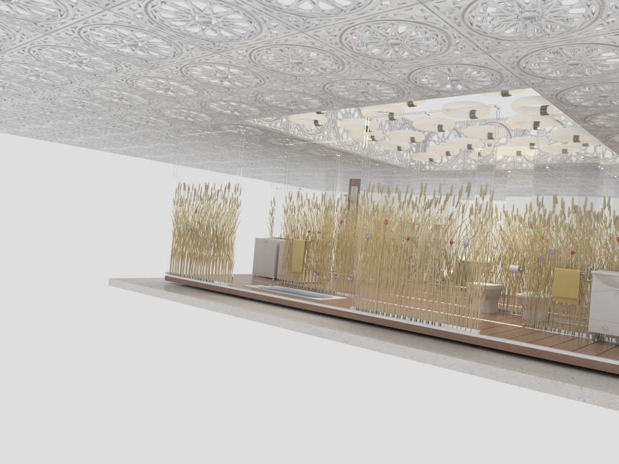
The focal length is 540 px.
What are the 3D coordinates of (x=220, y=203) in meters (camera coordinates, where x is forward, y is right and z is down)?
(9.09, -1.51, -0.49)

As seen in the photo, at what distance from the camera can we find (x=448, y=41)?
4806mm

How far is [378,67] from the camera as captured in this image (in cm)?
569

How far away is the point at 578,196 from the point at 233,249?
17.0 ft

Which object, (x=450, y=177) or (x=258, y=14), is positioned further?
(x=450, y=177)

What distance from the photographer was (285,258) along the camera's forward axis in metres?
9.75

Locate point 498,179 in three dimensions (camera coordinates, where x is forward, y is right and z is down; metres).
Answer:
(8.53, 3.01, -0.83)

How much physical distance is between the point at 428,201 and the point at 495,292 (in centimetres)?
255

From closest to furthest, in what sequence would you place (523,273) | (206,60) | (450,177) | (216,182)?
(206,60) < (450,177) < (523,273) < (216,182)

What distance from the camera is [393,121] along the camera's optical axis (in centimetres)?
693

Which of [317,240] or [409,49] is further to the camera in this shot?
[317,240]

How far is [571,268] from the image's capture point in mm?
6599

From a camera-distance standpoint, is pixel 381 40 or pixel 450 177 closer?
pixel 381 40

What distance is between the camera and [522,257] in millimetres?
8218

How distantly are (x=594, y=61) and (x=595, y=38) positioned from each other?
60cm

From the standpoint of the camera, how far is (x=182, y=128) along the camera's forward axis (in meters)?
10.3

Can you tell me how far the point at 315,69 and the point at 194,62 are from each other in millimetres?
1373

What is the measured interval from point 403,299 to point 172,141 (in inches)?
291

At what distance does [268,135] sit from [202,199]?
74.7 inches

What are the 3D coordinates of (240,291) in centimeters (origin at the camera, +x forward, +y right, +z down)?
(867, -112, 96)

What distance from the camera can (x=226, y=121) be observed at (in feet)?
30.5

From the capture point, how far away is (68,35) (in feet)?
18.1

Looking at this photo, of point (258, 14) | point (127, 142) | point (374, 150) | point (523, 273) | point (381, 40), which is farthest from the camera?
point (127, 142)
